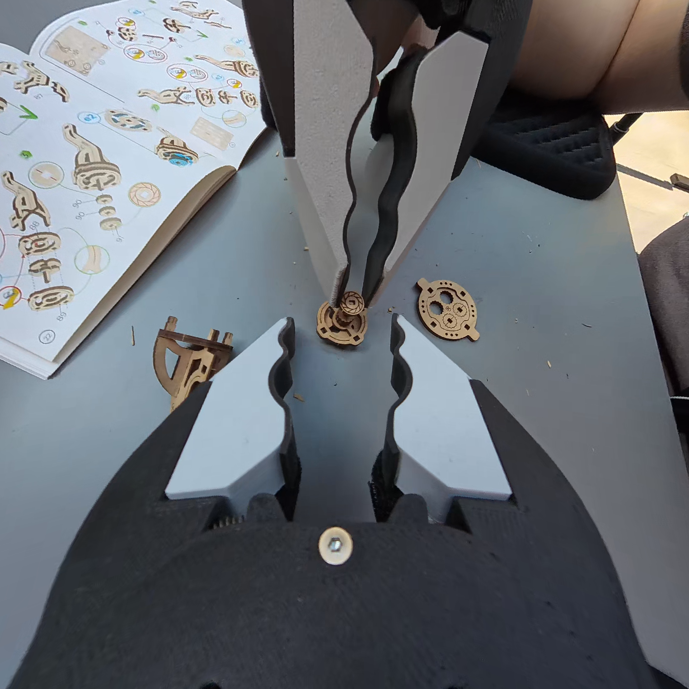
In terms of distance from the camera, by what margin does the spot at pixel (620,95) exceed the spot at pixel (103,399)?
0.13 metres
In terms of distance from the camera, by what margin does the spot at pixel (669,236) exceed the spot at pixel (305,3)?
0.17 metres
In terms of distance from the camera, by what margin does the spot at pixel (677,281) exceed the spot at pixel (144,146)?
0.06 metres
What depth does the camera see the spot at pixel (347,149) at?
0.10 metres
